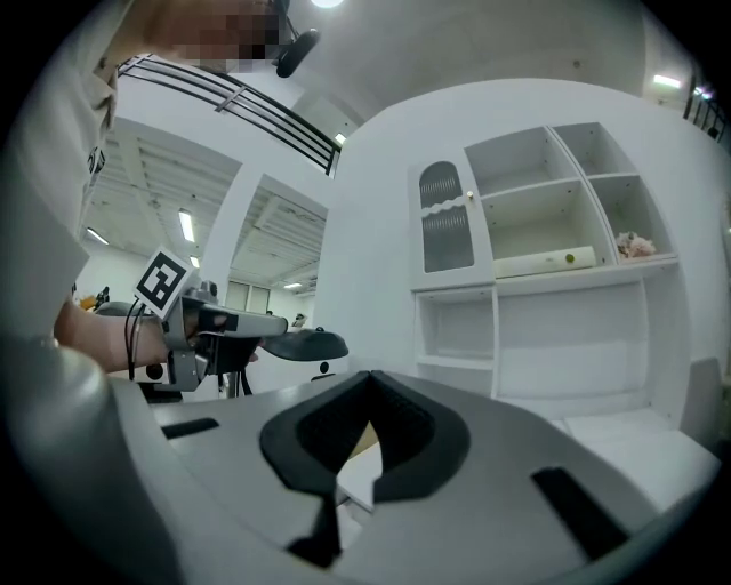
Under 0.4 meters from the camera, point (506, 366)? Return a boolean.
false
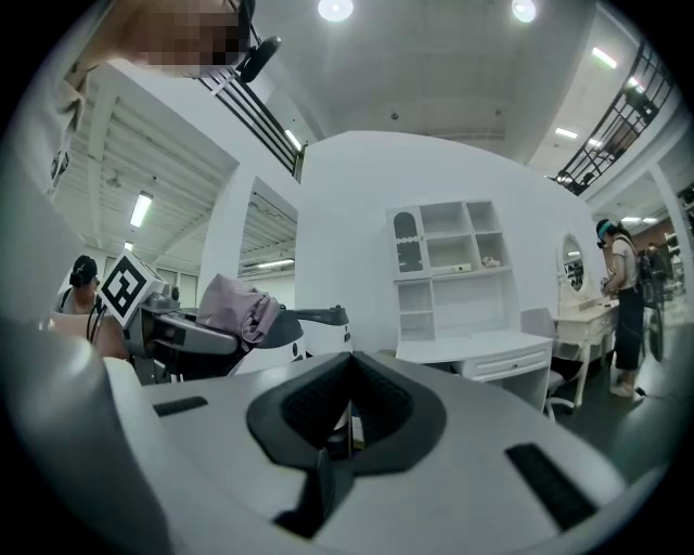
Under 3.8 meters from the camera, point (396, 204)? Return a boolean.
true
